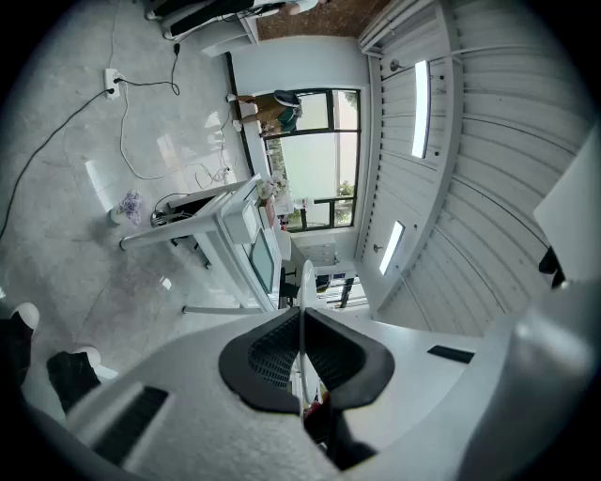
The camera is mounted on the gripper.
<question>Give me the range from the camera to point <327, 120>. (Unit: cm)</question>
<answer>Approx. 255.5 centimeters</answer>
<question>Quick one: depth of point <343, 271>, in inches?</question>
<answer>Approx. 191.2 inches</answer>
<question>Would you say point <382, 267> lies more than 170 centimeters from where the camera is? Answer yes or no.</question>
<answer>Yes</answer>
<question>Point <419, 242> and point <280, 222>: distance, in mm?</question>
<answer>Approx. 3172 millimeters</answer>
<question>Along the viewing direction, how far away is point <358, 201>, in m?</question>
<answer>Approx. 3.651 meters</answer>
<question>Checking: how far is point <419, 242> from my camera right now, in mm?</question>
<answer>Approx. 1773 millimeters</answer>
